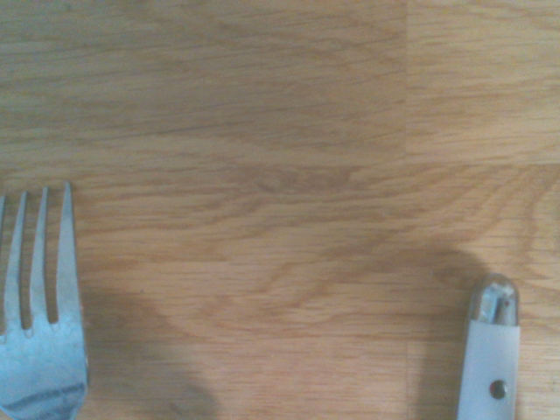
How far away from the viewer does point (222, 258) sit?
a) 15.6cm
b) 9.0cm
a
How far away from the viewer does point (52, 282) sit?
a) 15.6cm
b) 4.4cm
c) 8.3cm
a
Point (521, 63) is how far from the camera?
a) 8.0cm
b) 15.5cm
b
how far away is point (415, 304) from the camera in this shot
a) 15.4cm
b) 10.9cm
a
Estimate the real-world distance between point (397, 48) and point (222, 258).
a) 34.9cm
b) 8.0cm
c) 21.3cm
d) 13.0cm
b
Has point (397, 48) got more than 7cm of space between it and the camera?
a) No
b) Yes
b
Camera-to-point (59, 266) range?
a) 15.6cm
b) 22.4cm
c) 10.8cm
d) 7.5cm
a
